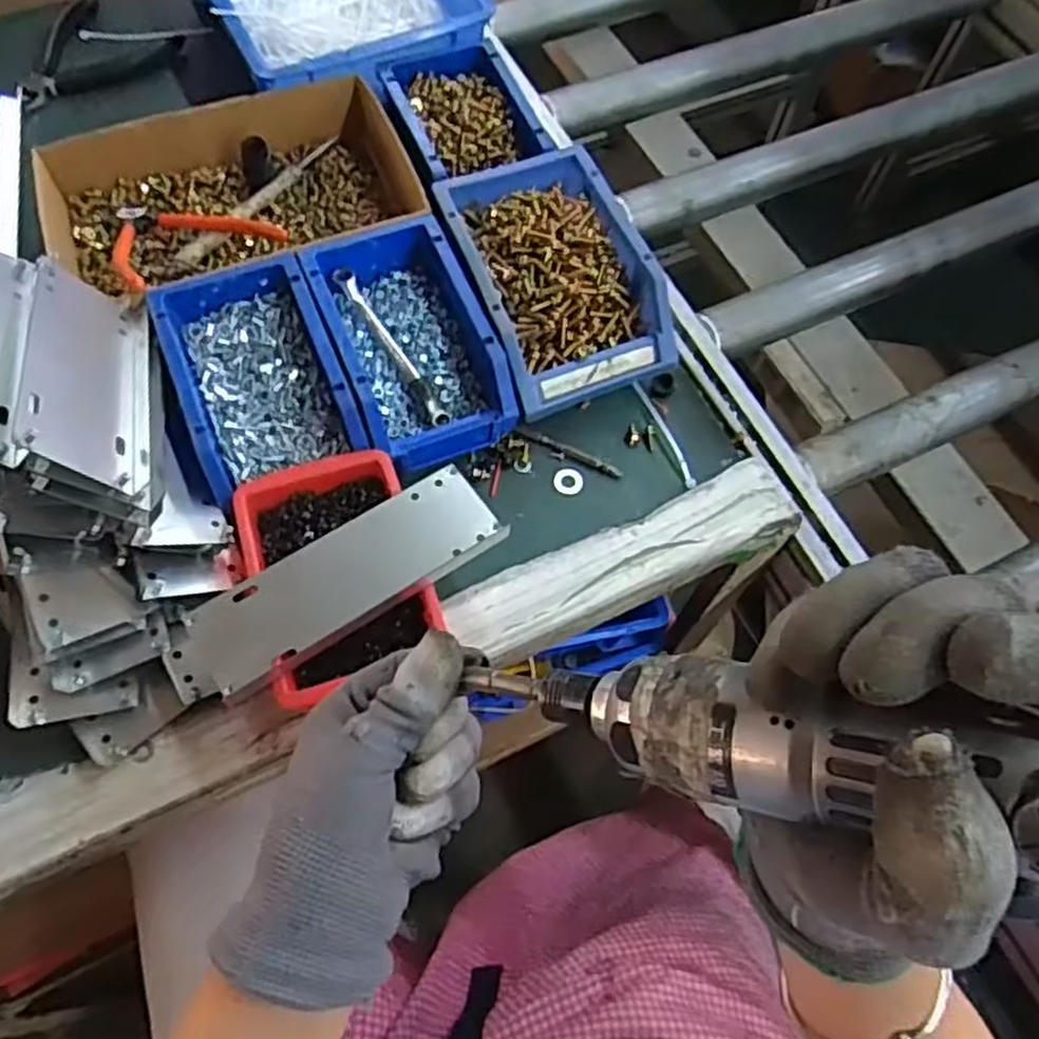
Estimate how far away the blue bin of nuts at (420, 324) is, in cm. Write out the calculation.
Edges: (368, 230), (463, 456)
Real size ≈ 17.1 cm
Size in the image = √((463 − 368)² + (456 − 230)²) = 245 px
Focal length ≈ 780 px
Distance from the camera = focal length × real size / size in the image = 780 × 17.1 / 245 = 54.4 cm
